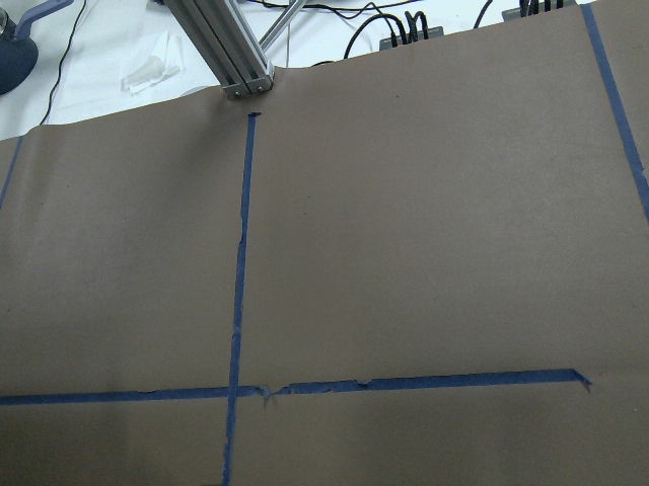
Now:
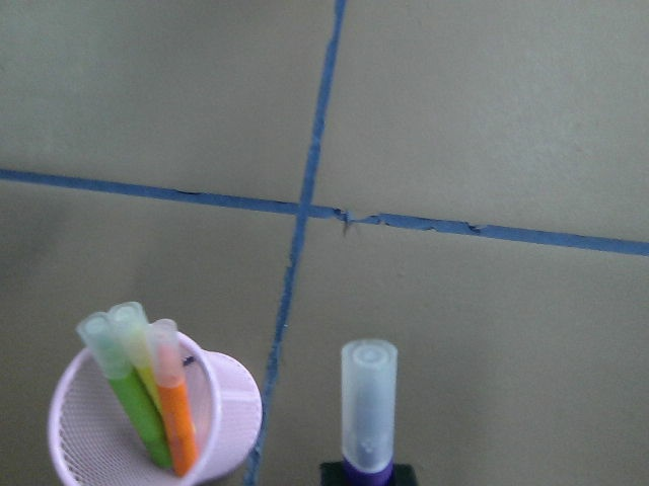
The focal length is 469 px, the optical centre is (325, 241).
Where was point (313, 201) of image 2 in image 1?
[239, 382]
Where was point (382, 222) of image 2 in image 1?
[292, 391]
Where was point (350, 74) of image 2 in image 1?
[255, 265]
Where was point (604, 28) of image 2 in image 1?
[443, 184]
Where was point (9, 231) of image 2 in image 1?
[24, 448]
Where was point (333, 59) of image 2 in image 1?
[241, 254]
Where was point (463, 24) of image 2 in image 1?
[335, 204]
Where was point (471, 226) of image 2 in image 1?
[358, 383]
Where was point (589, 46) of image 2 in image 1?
[433, 202]
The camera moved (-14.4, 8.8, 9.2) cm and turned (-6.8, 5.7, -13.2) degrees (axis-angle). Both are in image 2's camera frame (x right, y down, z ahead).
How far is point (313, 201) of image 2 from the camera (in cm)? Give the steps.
In image 1: (239, 382)
Lens distortion: small
Without the rotation = (239, 382) rotated by (6.8, -5.7, 13.2) degrees = (169, 298)
Parallax in x = 169 - 313 = -144 px
Pixels from centre = 169 - 325 = -156 px
Depth = (focal length * move right - pixels from centre * move ahead) / parallax = (469 * (-14.4) - (-156) * 9.2) / (-144) = (-6753.6 - (-1435.2)) / (-144) = -5318.4 / (-144) = 36.9 cm
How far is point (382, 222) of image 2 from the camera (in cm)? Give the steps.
In image 1: (292, 391)
Lens distortion: small
Without the rotation = (292, 391) rotated by (6.8, -5.7, 13.2) degrees = (220, 317)
Parallax in x = 220 - 382 = -162 px
Pixels from centre = 220 - 325 = -105 px
Depth = (focal length * move right - pixels from centre * move ahead) / parallax = (469 * (-14.4) - (-105) * 9.2) / (-162) = (-6753.6 - (-966)) / (-162) = -5787.6 / (-162) = 35.7 cm
